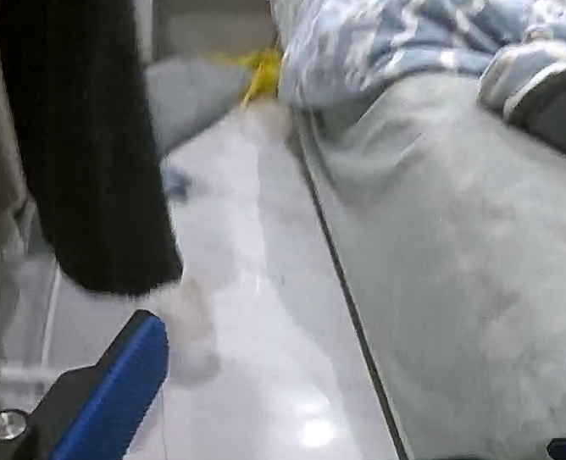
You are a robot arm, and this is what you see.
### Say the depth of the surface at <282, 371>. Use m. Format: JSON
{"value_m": 0.824}

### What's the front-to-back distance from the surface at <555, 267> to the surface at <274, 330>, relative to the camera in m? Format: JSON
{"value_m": 0.484}

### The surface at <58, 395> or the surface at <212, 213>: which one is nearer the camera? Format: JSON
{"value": "surface at <58, 395>"}

